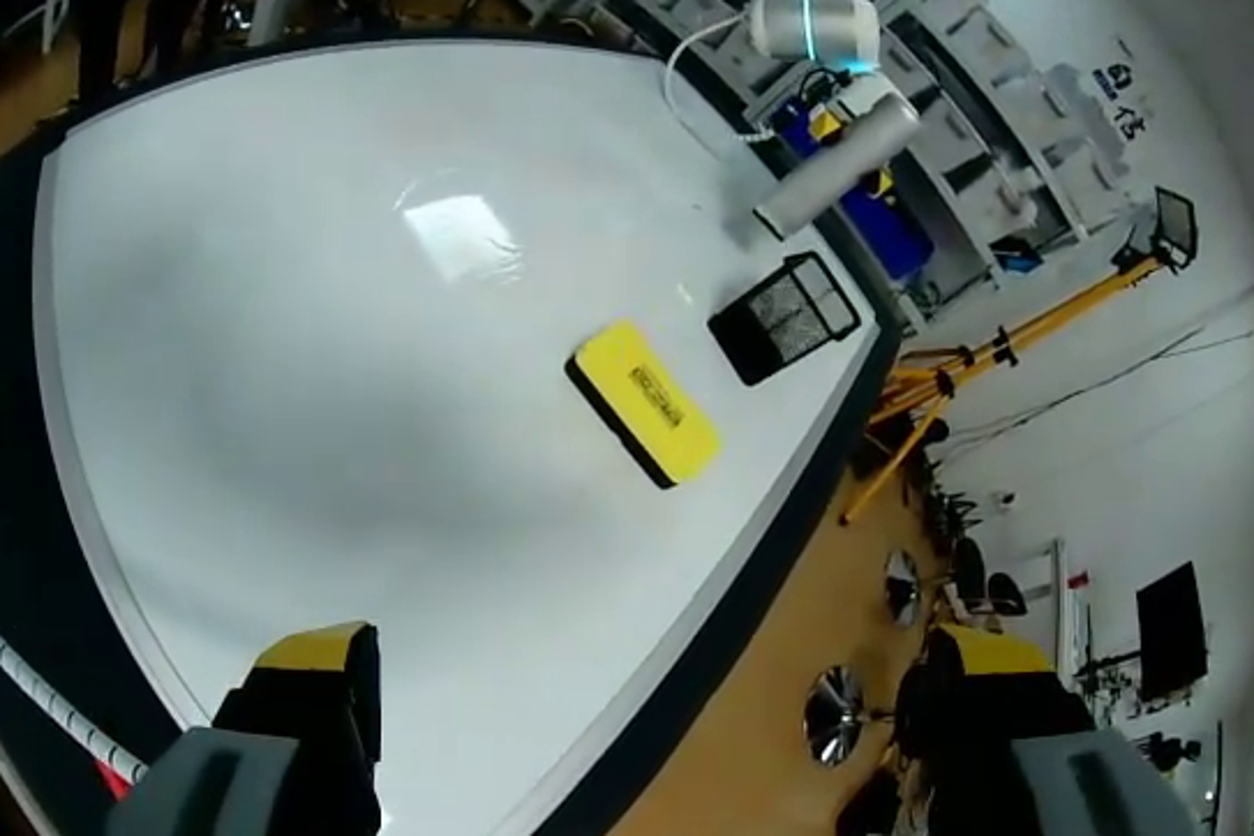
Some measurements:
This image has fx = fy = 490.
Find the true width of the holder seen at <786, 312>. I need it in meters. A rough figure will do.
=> 0.07 m
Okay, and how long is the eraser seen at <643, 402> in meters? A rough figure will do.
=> 0.11 m
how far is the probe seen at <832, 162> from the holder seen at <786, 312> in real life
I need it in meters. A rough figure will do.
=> 0.15 m
